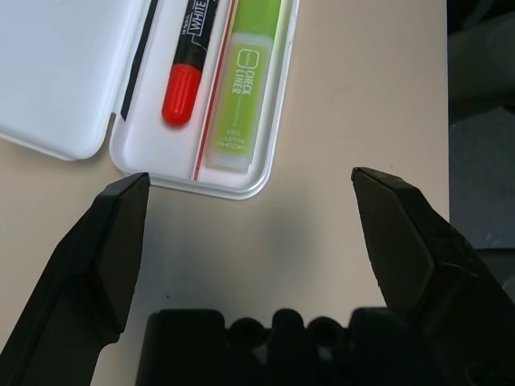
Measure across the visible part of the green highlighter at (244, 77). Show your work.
Real size: about 2.5 cm
Endpoints: (223, 73), (266, 81)
Apparent size = sqrt((266 - 223)^2 + (81 - 73)^2) = 44 px
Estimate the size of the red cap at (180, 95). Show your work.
Real size: about 3.5 cm
Endpoints: (173, 126), (188, 65)
Apparent size = sqrt((188 - 173)^2 + (126 - 65)^2) = 63 px
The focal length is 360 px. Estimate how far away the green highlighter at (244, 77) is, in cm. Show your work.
Distance from the camera = focal length * real size / apparent size = 360 * 2.5 / 44 = 20.5 cm
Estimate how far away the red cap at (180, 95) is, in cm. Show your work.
Distance from the camera = focal length * real size / apparent size = 360 * 3.5 / 63 = 20.0 cm
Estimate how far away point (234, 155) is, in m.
0.195
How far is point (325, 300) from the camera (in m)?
0.178
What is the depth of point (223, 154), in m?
0.195
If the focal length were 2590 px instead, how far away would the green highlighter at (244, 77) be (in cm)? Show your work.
Distance from the camera = focal length * real size / apparent size = 2590 * 2.5 / 44 = 147.2 cm
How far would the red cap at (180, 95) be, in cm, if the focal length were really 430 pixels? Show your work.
Distance from the camera = focal length * real size / apparent size = 430 * 3.5 / 63 = 23.9 cm
